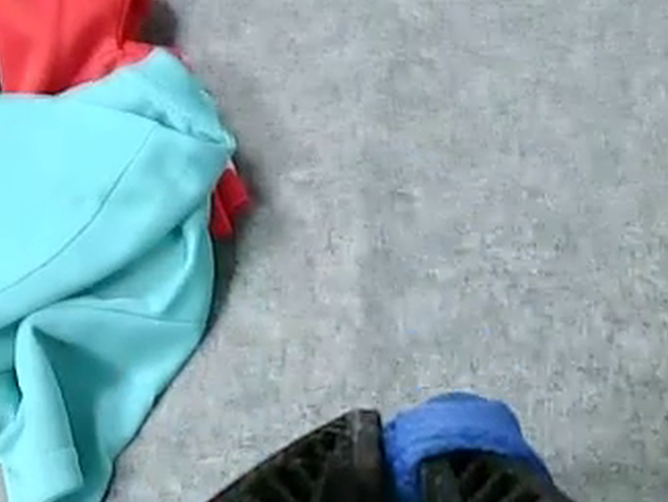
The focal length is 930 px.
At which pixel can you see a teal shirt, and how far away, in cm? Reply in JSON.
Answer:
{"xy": [42, 249], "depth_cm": 40.8}

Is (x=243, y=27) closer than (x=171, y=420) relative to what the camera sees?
No

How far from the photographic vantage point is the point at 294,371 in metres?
0.409

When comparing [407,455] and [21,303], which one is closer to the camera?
[407,455]

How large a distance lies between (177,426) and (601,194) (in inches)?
8.39

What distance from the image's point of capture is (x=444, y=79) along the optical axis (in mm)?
460

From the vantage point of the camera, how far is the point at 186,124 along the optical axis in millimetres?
419

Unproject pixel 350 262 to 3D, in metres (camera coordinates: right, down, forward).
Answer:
(0.008, 0.005, 0.427)

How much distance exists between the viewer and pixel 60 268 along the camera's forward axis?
1.327ft

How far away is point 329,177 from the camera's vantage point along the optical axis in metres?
0.450

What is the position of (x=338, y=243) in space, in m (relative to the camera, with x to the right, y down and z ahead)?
(0.002, -0.003, 0.433)

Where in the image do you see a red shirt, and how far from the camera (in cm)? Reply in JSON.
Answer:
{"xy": [54, 11], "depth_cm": 45.6}

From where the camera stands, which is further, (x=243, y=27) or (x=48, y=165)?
(x=243, y=27)

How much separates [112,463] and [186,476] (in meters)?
0.033

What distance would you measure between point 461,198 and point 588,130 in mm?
68

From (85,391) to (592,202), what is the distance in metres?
0.236

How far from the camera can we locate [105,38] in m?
0.462

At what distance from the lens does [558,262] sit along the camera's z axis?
1.316ft

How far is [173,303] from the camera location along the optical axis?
1.355 feet
